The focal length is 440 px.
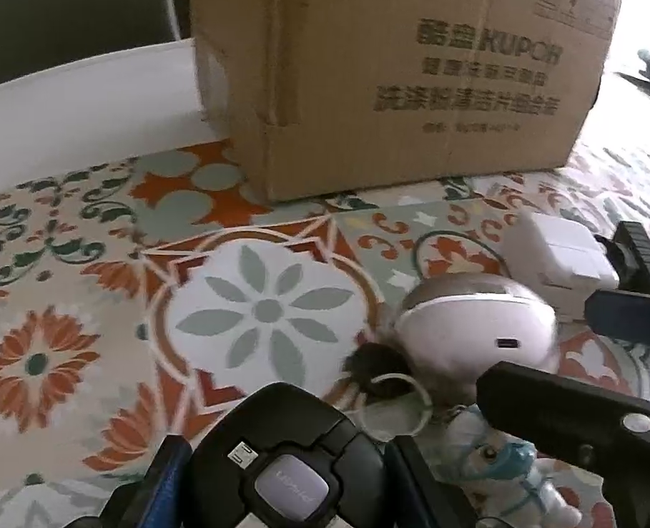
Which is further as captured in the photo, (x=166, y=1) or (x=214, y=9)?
(x=166, y=1)

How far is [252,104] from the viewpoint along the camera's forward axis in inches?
7.24

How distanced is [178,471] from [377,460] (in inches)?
1.95

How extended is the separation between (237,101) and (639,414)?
0.673ft

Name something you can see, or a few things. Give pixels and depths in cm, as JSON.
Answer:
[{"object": "black disc", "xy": [289, 510], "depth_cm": 8.6}, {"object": "table", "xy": [43, 363], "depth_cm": 13.7}]

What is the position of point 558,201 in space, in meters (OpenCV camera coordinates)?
(0.151, -0.045, 0.257)

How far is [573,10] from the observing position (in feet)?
0.61

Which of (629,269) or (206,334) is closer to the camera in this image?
(206,334)

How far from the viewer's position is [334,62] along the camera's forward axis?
16.8 cm

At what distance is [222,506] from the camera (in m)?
0.09

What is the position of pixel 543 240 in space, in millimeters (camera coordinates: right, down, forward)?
(92, -13, 170)

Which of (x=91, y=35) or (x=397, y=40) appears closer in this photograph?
(x=397, y=40)

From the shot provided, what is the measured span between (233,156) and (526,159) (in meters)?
0.18

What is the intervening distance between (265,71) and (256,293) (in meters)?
0.09

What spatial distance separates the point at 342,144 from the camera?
0.20 metres

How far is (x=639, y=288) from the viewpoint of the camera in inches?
7.00

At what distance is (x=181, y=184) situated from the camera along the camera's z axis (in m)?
0.22

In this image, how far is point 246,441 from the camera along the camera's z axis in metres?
0.10
